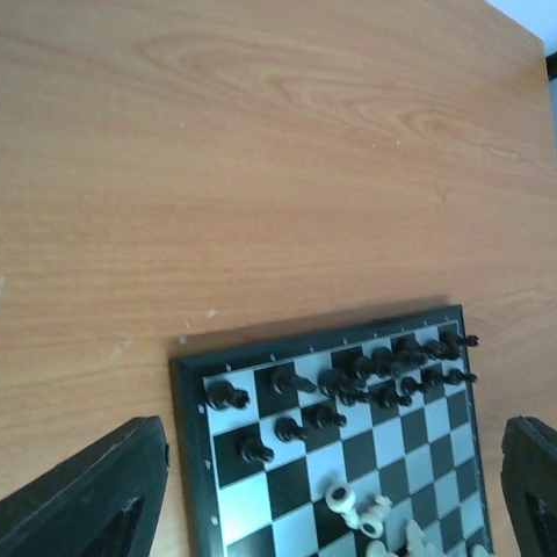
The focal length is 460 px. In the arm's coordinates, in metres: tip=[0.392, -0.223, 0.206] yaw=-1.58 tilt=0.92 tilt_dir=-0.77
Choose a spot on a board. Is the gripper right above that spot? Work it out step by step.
Board: at (413, 453)
Spot straight below the gripper: (89, 393)
Offset right in the image ≈ 0.242 m
Offset up in the image ≈ -0.056 m
Image right, in the arm's axes = (cos(yaw), sin(yaw)) = (cos(-1.58), sin(-1.58)) = (-0.009, -1.000)
Image up, in the arm's axes = (-sin(yaw), cos(yaw)) = (1.000, -0.009)
Move = offset right * image right + offset up * image up = 0.242 * (-0.009, -1.000) + (-0.056) * (1.000, -0.009) = (-0.058, -0.241) m
Target = tip + move = (0.392, -0.223) + (-0.058, -0.241) = (0.334, -0.464) m
Length of the move = sqrt((-0.058)^2 + (-0.241)^2) = 0.248 m
Lined up (within 0.02 m)? 0.248 >= 0.02, so no
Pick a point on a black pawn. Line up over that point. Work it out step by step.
Black pawn: at (223, 395)
Spot straight below the gripper: (89, 393)
Offset right in the image ≈ 0.064 m
Offset up in the image ≈ -0.001 m
Image right, in the arm's axes = (cos(yaw), sin(yaw)) = (cos(-1.58), sin(-1.58)) = (-0.009, -1.000)
Image up, in the arm's axes = (-sin(yaw), cos(yaw)) = (1.000, -0.009)
Move = offset right * image right + offset up * image up = 0.064 * (-0.009, -1.000) + (-0.001) * (1.000, -0.009) = (-0.002, -0.064) m
Target = tip + move = (0.392, -0.223) + (-0.002, -0.064) = (0.390, -0.287) m
Length of the move = sqrt((-0.002)^2 + (-0.064)^2) = 0.064 m
Lined up before the move (within 0.02 m)? 0.064 >= 0.02, so no
